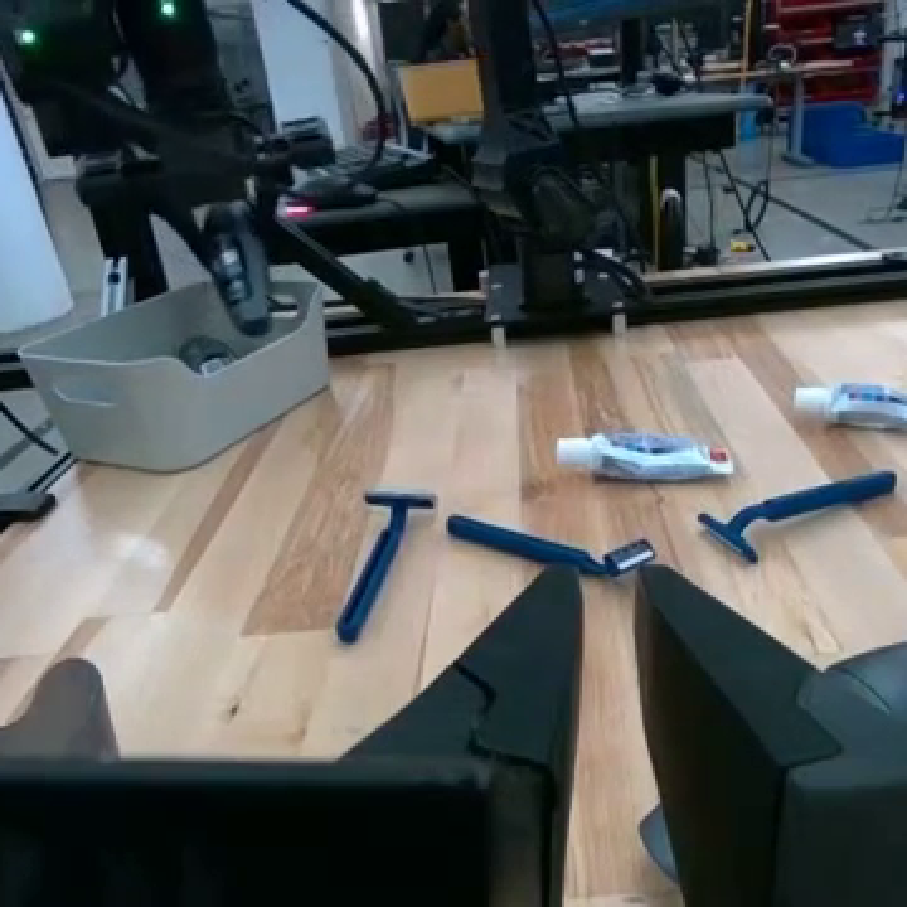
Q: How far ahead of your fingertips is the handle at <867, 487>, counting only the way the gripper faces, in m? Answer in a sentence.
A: Moving straight along its axis, the tool tip reaches the level of the handle at <867, 487> after 0.306 metres.
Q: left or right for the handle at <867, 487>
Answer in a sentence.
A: To bring the tool in line with the handle at <867, 487>, nudge it right.
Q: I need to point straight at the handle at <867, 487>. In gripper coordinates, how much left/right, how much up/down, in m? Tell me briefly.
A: Shift 0.168 metres to the right and 0.112 metres down.
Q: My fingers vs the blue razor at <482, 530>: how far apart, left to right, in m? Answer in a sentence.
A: In the left-right direction, the blue razor at <482, 530> is displaced from the claw by 0.037 metres to the left.
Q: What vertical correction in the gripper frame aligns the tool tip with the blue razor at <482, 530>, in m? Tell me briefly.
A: Go 0.133 metres down.
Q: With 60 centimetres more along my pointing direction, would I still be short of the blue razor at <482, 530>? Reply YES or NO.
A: NO
